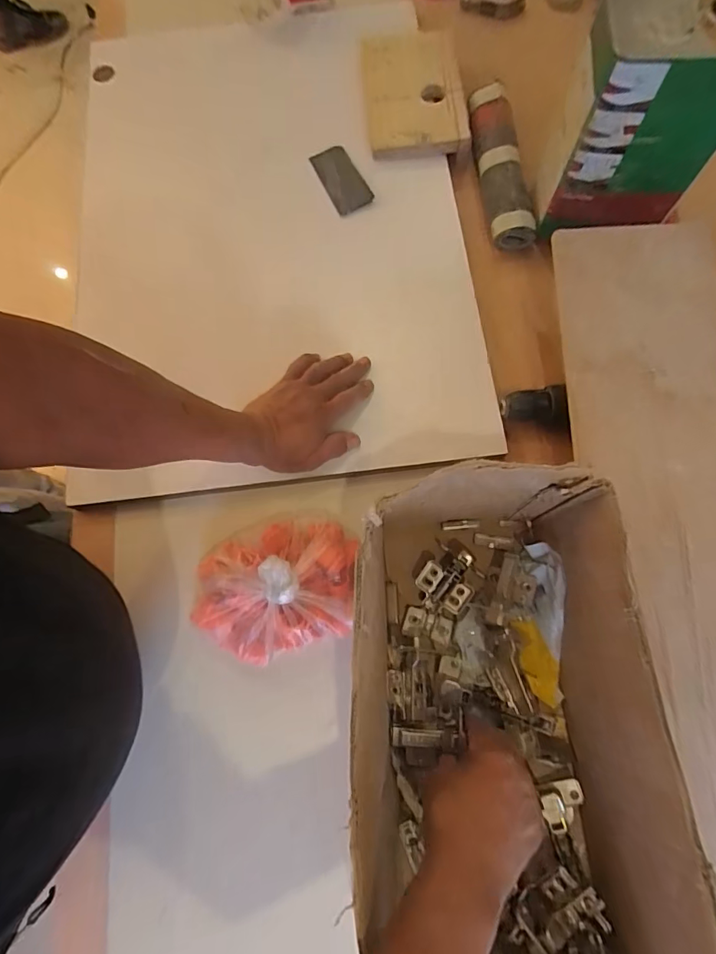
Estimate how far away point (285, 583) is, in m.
0.427
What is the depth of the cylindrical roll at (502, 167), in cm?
63.6
